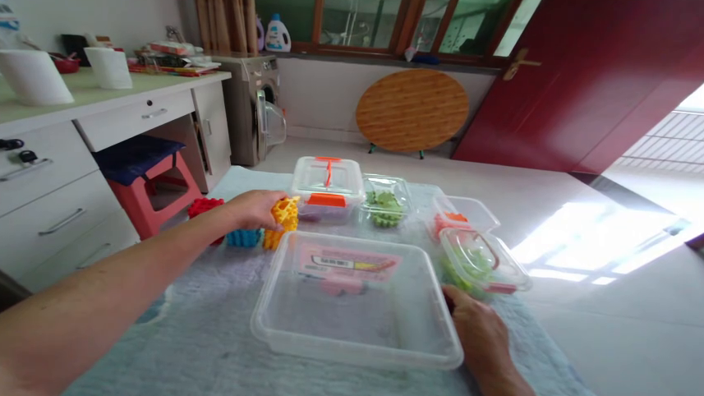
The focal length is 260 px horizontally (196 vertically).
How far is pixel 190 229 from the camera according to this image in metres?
0.269

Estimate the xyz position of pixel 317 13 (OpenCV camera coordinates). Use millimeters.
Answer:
(-220, -1684, 1506)

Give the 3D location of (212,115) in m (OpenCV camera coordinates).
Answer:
(-0.653, -0.513, 1.060)

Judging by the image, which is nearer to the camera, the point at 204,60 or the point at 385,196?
the point at 385,196

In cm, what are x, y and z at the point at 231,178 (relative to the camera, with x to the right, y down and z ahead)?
(-32.1, -6.7, 64.1)

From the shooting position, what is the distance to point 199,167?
1.156 metres

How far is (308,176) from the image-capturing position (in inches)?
21.28

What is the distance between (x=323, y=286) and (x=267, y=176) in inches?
15.74

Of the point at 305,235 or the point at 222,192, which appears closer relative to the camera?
the point at 305,235

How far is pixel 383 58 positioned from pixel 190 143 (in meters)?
1.635

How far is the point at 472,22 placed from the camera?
1828 millimetres

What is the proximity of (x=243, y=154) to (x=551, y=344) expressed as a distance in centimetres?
167.9

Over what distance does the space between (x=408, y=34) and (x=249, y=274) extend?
2.173 meters

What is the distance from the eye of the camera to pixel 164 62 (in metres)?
0.829

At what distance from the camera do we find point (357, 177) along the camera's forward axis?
1.826 ft

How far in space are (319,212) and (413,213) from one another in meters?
0.229

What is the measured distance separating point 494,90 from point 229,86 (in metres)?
1.780

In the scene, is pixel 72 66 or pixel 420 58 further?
pixel 420 58

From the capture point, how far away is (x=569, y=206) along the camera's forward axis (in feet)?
9.694

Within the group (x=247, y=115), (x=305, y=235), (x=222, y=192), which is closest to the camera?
(x=305, y=235)

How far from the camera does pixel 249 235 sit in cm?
44.5

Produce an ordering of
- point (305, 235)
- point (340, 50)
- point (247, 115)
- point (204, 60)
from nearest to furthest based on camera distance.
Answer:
1. point (305, 235)
2. point (204, 60)
3. point (247, 115)
4. point (340, 50)

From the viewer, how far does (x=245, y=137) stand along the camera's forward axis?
148.9 cm
